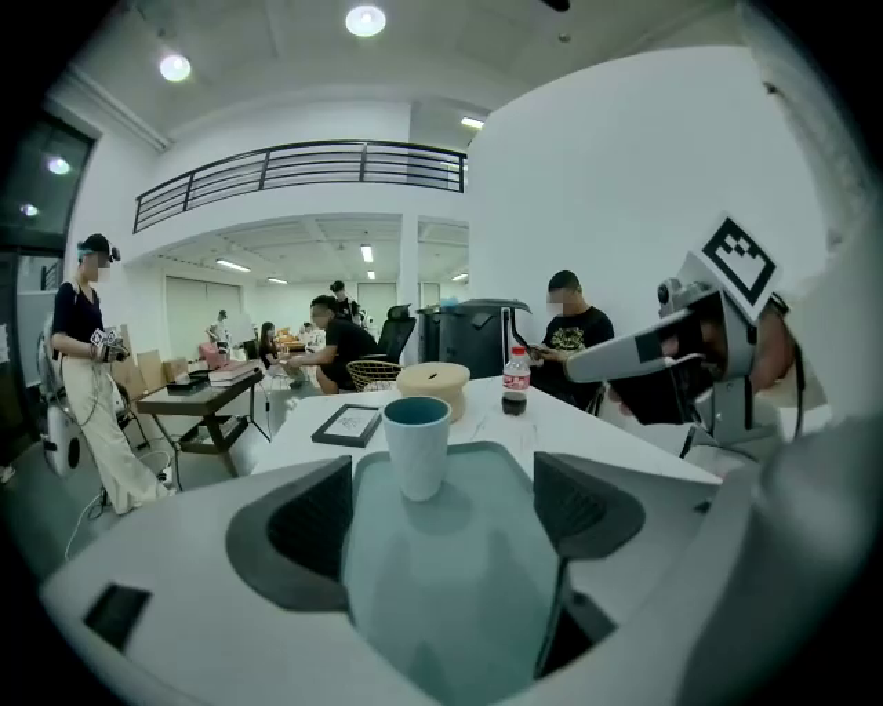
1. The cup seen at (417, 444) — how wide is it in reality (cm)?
Something like 6.3 centimeters.
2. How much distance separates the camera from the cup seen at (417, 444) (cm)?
20.5 centimeters or so.
